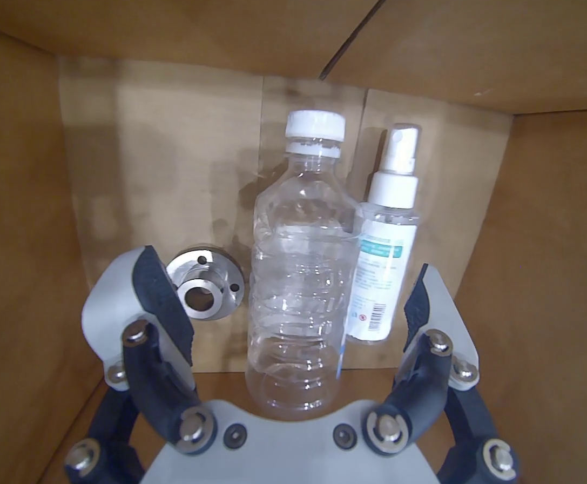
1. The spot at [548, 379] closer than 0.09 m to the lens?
No
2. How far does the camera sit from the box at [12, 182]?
0.118 m
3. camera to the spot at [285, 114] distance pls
0.164 m
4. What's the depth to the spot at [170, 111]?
0.155 m
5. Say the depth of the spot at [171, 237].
0.179 m
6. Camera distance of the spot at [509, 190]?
0.183 m
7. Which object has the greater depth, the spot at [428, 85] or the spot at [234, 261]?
The spot at [234, 261]
